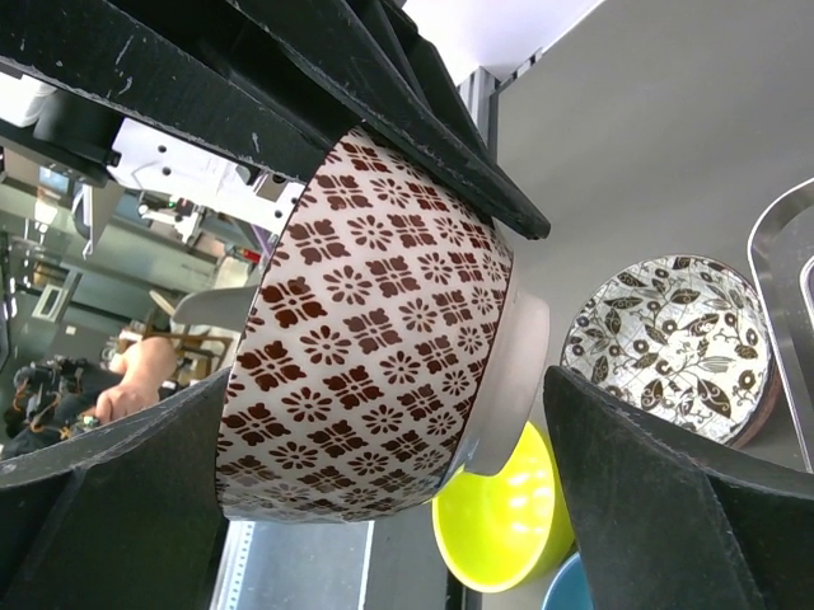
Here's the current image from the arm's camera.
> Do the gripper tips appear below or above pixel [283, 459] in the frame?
Above.
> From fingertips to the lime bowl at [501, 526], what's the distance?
0.247 meters.
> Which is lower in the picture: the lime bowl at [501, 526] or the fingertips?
The lime bowl at [501, 526].
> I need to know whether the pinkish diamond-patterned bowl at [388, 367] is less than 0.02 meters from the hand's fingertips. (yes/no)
No.
